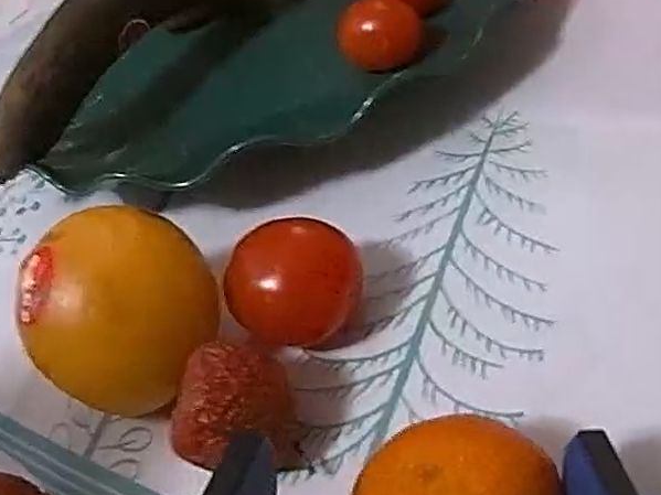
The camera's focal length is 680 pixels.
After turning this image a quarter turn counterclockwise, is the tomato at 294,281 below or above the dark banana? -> above
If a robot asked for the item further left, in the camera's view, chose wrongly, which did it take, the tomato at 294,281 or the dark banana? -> the tomato
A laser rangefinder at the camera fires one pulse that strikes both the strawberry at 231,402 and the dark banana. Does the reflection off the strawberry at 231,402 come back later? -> no
